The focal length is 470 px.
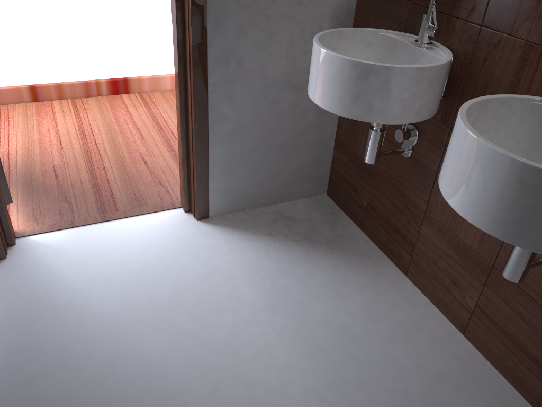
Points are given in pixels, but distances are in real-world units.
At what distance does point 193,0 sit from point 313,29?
0.49m

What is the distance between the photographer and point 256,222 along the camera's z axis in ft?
6.86

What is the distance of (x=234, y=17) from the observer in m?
1.66

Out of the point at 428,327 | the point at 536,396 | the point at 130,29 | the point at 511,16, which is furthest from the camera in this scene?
the point at 130,29

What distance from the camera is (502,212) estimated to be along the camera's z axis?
2.91ft

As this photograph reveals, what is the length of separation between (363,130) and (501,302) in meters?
0.85

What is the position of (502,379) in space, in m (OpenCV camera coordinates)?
(0.73, 0.55, 1.48)

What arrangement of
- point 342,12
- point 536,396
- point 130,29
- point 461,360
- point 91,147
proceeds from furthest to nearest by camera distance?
point 130,29 → point 91,147 → point 342,12 → point 461,360 → point 536,396

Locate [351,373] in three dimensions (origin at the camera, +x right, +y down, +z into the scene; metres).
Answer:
(0.25, 0.53, 1.46)

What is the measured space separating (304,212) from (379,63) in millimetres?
1025

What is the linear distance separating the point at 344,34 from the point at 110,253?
1201 millimetres

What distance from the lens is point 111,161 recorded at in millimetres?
2444

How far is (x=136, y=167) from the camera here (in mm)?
2412

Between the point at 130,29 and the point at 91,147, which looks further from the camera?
the point at 130,29

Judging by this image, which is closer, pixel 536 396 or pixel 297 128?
pixel 536 396

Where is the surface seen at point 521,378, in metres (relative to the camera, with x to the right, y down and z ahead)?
(0.76, 0.53, 1.42)

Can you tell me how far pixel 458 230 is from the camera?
1.55 meters

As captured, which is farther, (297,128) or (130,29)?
(130,29)

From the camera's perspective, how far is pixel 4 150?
8.09 feet

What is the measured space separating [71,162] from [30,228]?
1.83 feet

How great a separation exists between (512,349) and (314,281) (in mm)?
693

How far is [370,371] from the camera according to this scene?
1.48m

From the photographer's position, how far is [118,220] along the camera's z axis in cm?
204
